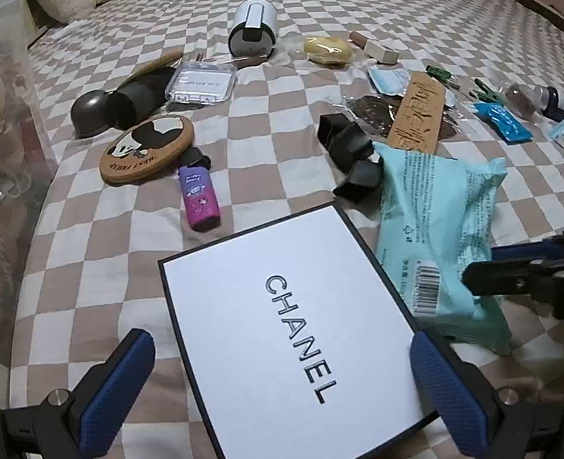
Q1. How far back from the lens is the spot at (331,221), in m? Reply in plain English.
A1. The spot at (331,221) has a depth from the camera of 0.147 metres.

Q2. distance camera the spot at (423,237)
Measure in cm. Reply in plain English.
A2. The spot at (423,237) lies at roughly 16.3 centimetres from the camera.

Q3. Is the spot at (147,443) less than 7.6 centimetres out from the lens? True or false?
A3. False.

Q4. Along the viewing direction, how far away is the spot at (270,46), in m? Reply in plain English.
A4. The spot at (270,46) has a depth from the camera of 0.353 metres.

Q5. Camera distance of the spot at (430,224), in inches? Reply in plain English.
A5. From the lens, the spot at (430,224) is about 6.6 inches away.

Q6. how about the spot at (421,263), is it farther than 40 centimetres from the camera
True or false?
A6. False.

